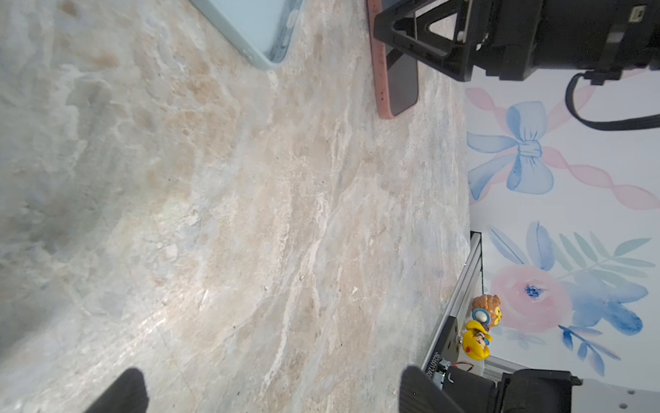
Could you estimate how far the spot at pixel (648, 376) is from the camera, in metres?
Approximately 0.654 m
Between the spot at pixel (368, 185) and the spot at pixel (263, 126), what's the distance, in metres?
Approximately 0.130 m
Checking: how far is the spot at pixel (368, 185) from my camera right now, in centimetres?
Approximately 28.5 cm
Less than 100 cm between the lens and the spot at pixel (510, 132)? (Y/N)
Y
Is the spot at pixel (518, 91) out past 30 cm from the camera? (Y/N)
Y
